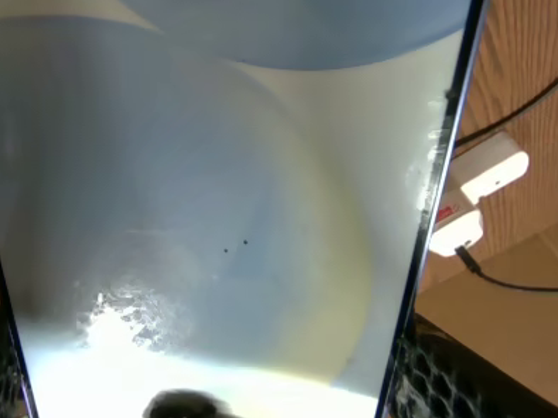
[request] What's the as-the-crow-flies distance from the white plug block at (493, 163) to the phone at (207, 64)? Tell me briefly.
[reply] Roughly 38 cm in a straight line.
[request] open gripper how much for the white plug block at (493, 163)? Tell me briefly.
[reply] Roughly 5 cm.
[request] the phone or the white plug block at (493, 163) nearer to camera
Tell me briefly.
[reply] The phone, I think.
